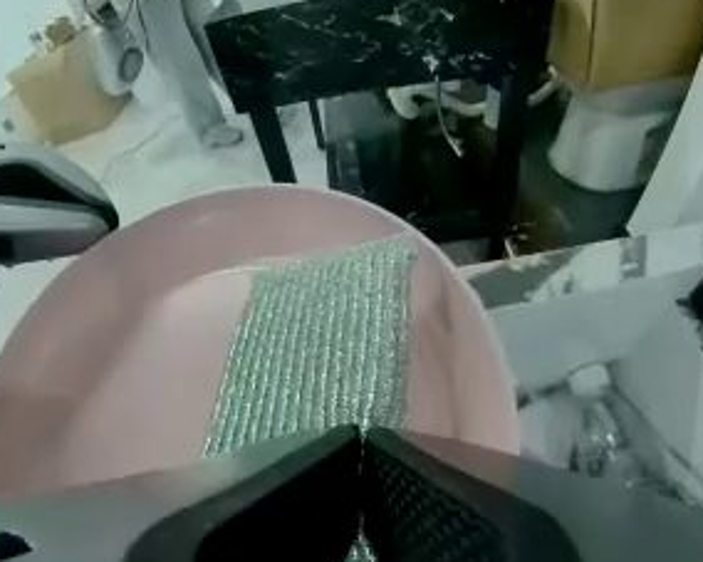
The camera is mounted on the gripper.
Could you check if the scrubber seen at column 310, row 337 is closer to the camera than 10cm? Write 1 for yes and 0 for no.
0

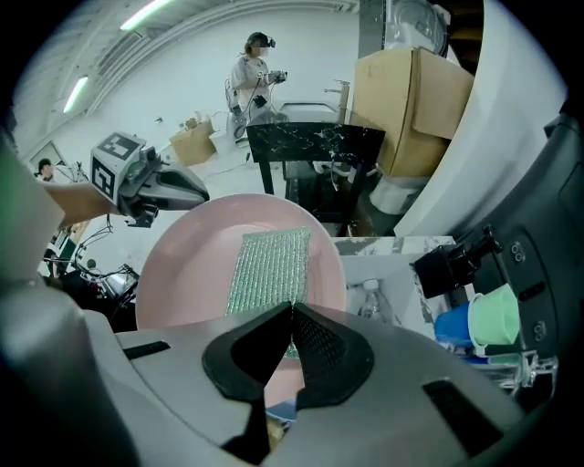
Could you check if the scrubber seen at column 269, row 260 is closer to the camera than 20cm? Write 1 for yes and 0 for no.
1

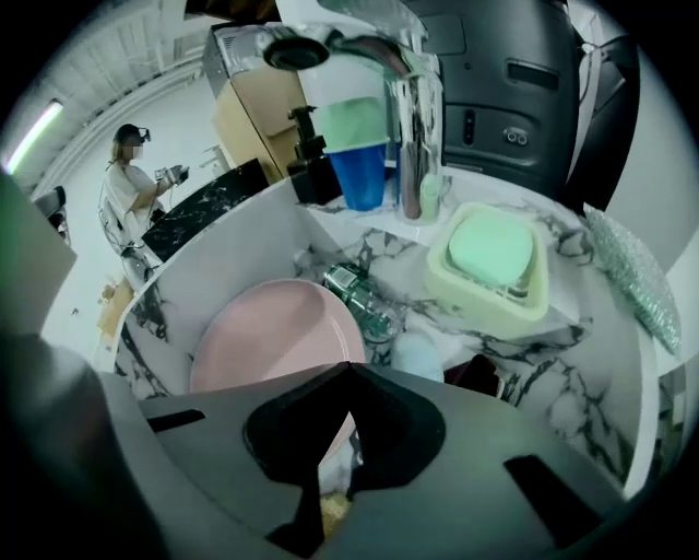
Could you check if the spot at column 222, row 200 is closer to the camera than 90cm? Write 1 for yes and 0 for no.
1

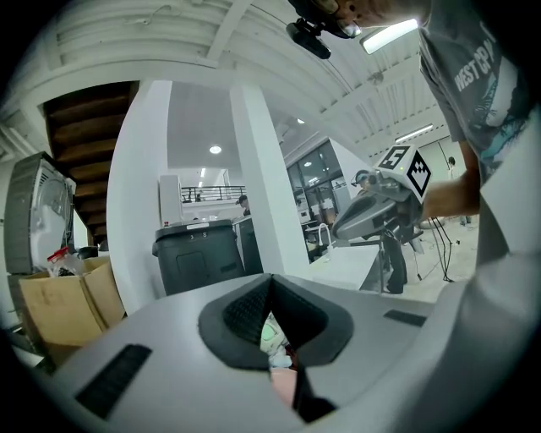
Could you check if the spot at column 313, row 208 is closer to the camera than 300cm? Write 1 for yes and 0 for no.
0

